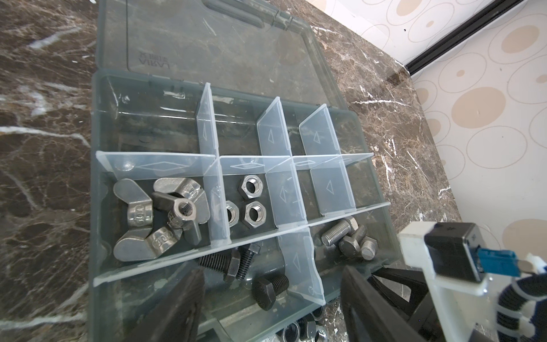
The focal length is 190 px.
The way the lid located at <236, 44> must go, vertically in the frame, to land at the silver nut located at <251, 185> is down.
The correct sideways move for the gripper to line up with the lid located at <236, 44> is to the left.
In image coordinates, the gripper lies on the following side of the silver nut located at <251, 185>: right.
